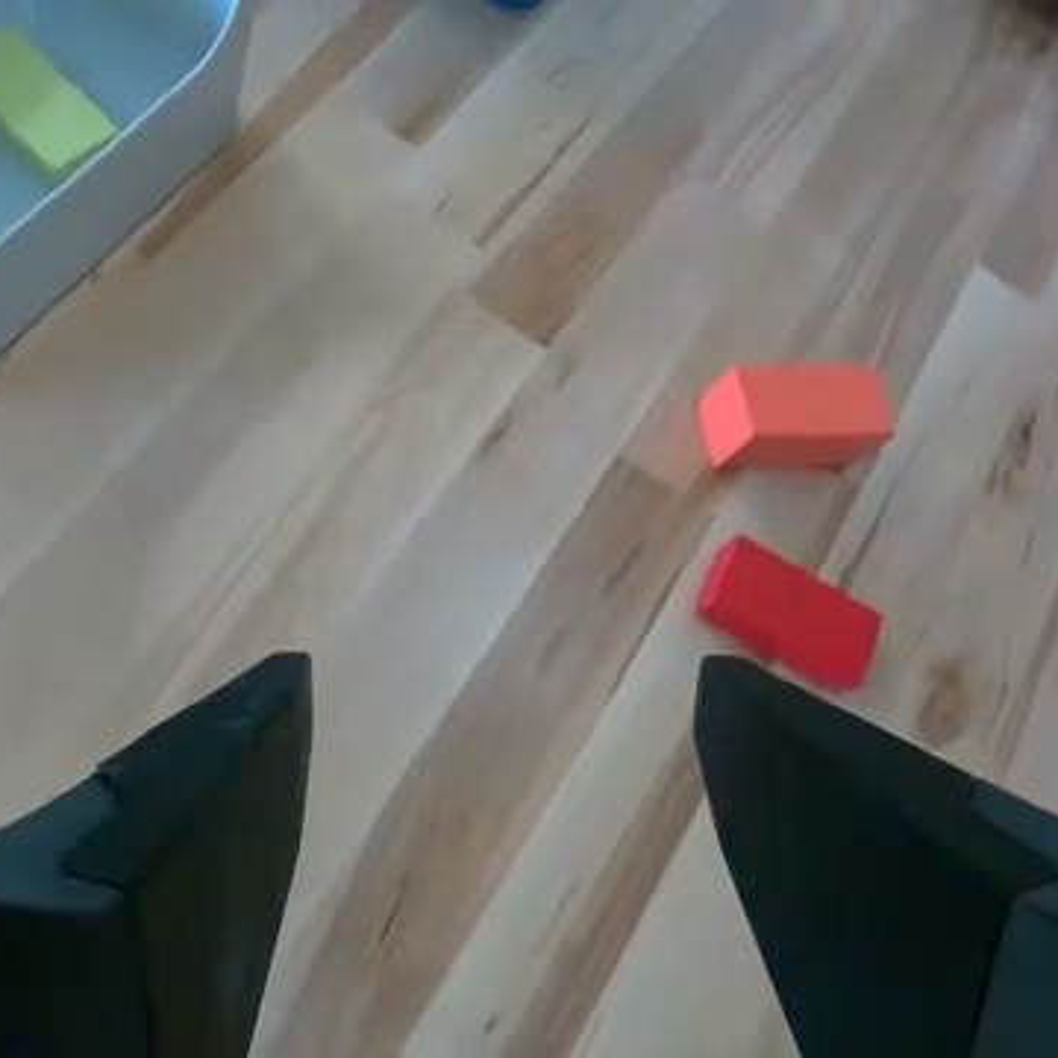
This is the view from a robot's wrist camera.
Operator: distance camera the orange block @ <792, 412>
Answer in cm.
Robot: 34.1 cm
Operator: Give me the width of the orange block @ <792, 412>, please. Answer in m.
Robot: 0.037 m
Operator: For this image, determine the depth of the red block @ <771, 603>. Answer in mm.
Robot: 331 mm
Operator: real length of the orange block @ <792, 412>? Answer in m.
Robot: 0.069 m
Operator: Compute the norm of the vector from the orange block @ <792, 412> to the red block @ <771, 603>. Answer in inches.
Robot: 2.7 in
